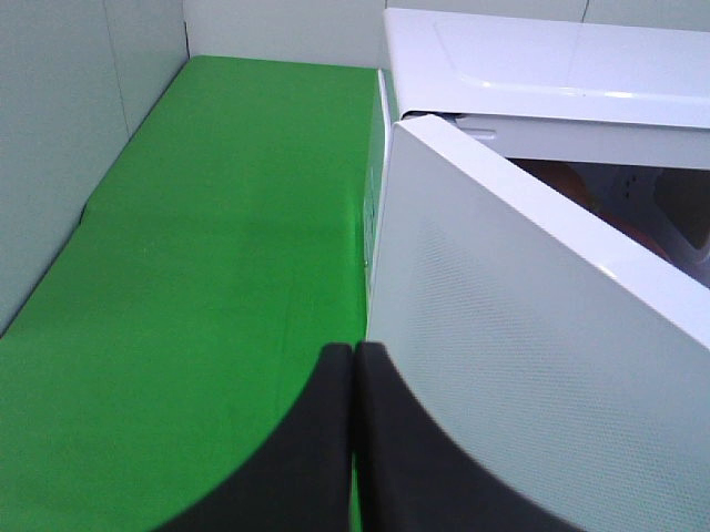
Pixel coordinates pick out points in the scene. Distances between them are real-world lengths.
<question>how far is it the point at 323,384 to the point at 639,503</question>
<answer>Approximately 8.6 in</answer>
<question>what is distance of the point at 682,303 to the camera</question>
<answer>Approximately 8.5 in</answer>
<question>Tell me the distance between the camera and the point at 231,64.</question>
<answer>Approximately 42.3 in</answer>
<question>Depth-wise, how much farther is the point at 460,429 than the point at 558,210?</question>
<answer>Approximately 4.0 in</answer>
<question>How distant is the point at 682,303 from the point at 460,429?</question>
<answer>Approximately 7.3 in</answer>
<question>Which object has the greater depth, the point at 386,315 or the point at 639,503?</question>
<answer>The point at 386,315</answer>
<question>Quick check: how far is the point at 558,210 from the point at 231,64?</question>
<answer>Approximately 37.0 in</answer>
